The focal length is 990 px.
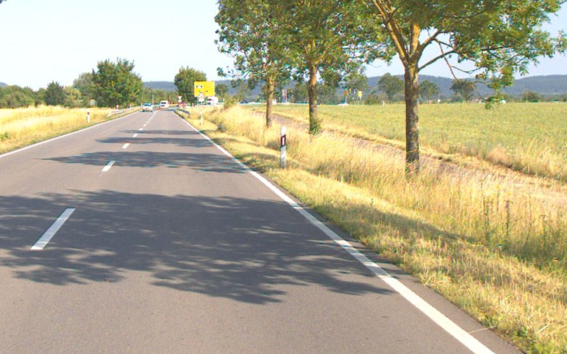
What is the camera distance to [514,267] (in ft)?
34.1

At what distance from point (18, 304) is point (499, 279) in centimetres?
425

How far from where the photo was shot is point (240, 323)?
700 centimetres

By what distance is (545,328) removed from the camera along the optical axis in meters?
6.94

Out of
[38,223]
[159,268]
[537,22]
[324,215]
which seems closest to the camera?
[159,268]

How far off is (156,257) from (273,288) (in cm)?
194

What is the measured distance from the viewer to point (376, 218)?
1320 cm

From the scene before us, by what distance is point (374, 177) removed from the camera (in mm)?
22547

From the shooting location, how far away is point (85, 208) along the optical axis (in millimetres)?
14362

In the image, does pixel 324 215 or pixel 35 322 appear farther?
pixel 324 215

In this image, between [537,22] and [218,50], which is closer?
[537,22]

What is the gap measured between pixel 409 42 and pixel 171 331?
16.3 metres

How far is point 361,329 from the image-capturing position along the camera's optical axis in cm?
696

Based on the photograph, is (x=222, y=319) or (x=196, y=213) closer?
(x=222, y=319)

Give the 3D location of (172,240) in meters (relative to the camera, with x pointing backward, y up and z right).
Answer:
(-11.12, -0.68, -1.25)

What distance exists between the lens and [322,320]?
23.7 ft

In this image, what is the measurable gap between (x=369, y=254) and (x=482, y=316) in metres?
3.07

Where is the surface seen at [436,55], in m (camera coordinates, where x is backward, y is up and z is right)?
(-22.29, 2.58, 3.40)

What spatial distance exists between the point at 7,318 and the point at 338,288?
2841 mm

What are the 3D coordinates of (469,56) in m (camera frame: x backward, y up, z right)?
(-23.14, 2.67, 4.27)

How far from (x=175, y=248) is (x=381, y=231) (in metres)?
2.58

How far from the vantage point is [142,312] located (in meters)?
7.33

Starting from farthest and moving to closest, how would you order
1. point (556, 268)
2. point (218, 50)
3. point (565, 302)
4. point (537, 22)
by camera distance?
1. point (218, 50)
2. point (537, 22)
3. point (556, 268)
4. point (565, 302)
